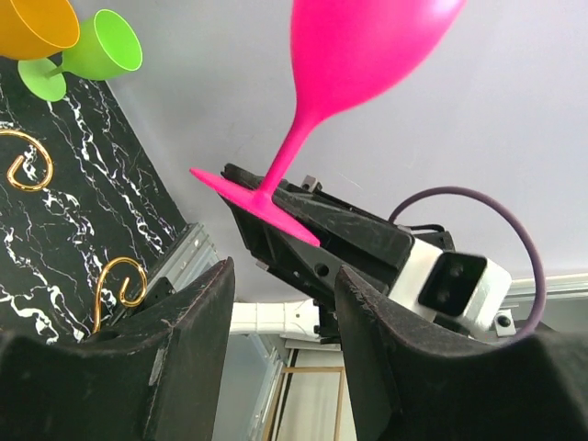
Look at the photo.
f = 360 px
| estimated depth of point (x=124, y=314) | 635 mm |
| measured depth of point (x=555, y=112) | 572 mm |
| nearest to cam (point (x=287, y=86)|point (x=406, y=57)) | point (x=406, y=57) |
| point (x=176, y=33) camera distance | 641 mm |
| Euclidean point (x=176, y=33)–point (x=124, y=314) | 511 mm |
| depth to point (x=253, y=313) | 605 mm |
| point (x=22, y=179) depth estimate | 510 mm |
